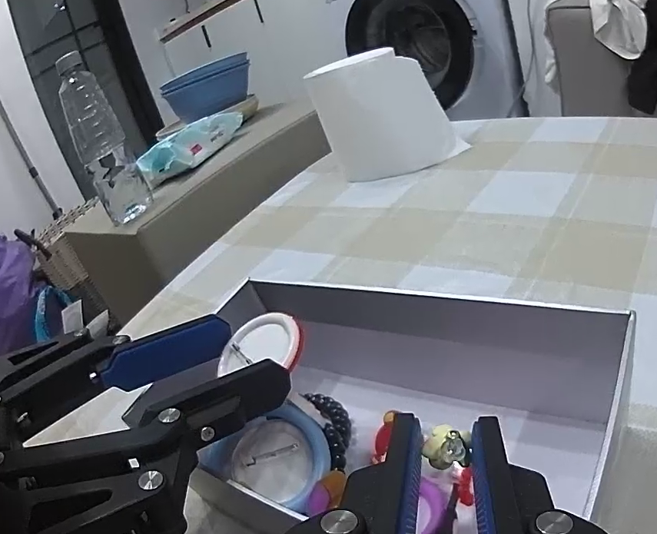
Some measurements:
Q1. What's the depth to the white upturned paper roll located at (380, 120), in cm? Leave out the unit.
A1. 44.6

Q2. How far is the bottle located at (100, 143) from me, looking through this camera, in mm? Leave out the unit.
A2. 506

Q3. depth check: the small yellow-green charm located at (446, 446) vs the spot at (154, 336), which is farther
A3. spot at (154, 336)

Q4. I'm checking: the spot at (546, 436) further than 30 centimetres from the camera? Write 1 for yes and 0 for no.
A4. 0

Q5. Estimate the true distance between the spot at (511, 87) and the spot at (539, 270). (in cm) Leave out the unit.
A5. 120.6

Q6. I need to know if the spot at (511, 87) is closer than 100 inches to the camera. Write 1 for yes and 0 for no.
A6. 1

